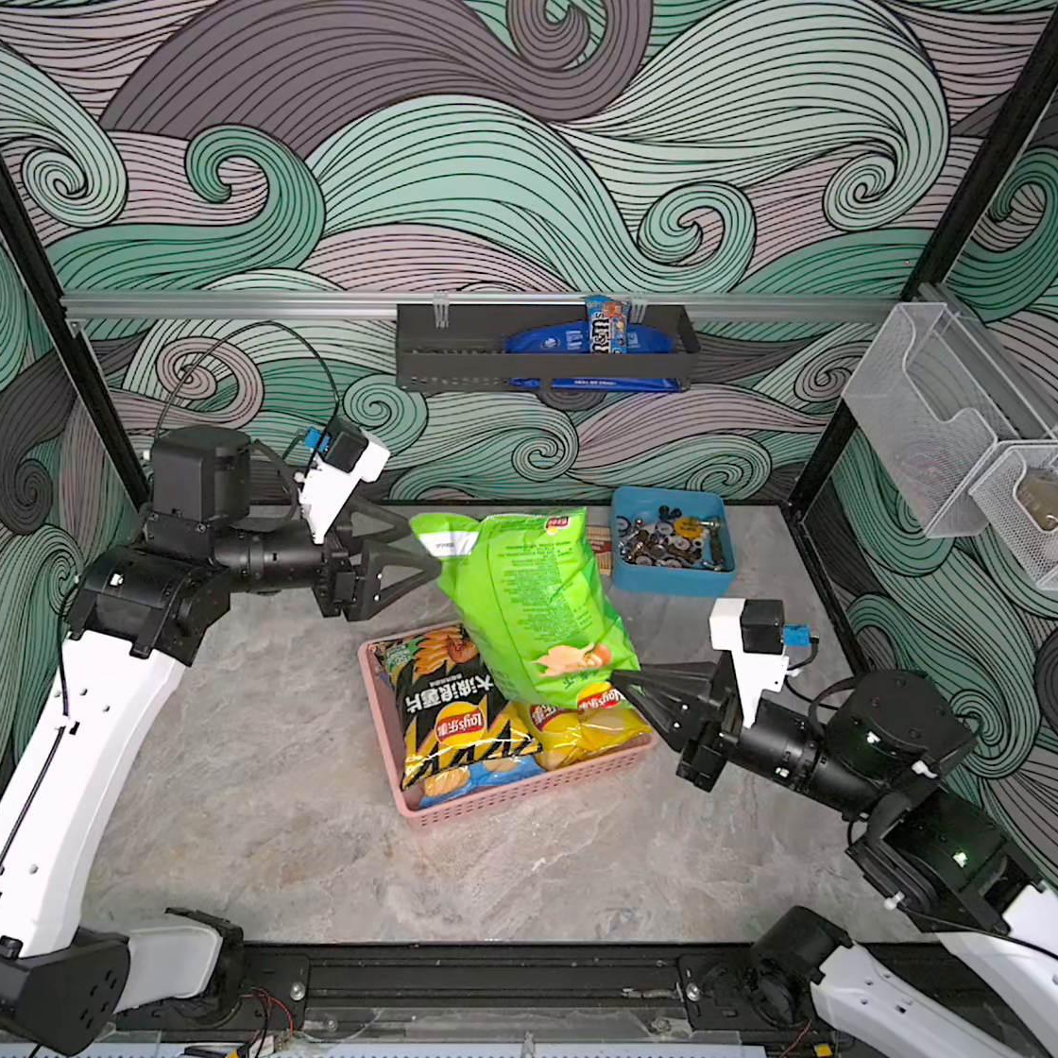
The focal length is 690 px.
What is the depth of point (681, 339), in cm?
96.2
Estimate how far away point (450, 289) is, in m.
0.974
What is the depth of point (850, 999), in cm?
60.2
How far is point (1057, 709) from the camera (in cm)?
76.2
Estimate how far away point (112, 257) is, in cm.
93.6
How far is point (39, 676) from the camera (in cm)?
95.9
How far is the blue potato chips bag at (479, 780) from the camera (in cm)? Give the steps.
Edge pixels: (418, 800), (540, 759)
True span ≈ 16.1 cm
Span in pixels = √((540 - 418)² + (800 - 759)²) = 129 px
Depth = focal length · true span / span in pixels = 690 · 16.1 / 129 = 86.1 cm
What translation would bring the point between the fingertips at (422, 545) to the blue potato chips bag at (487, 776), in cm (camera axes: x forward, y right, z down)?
25.2, 7.5, 28.5
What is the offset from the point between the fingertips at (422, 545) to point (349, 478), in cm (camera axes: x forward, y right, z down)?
-8.1, -5.4, -5.0
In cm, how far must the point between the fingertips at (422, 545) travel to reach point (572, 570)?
15.3
